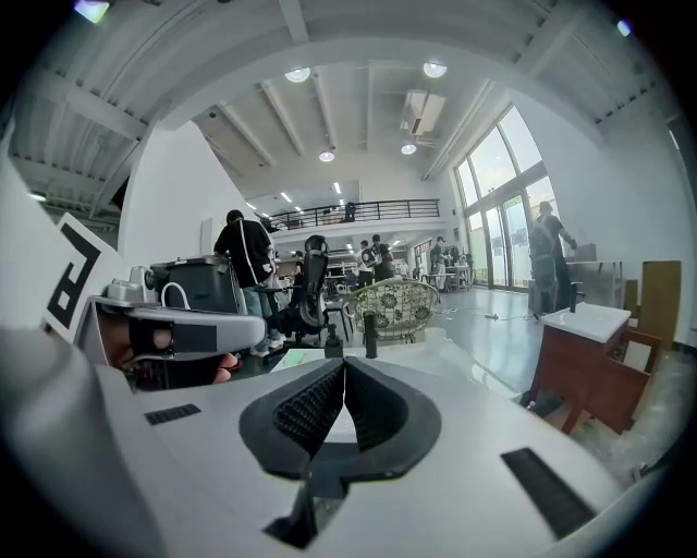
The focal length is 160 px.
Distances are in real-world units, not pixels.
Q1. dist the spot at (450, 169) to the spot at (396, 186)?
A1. 201 cm

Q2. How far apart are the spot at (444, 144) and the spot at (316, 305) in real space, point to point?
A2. 594 cm

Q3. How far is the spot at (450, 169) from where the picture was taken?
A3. 443 cm

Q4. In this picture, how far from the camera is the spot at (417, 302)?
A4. 72 cm

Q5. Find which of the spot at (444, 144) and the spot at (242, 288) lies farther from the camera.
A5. The spot at (444, 144)

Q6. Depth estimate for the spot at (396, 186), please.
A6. 564 cm

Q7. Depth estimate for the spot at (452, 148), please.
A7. 389 cm

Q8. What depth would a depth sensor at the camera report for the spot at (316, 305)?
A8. 138 cm

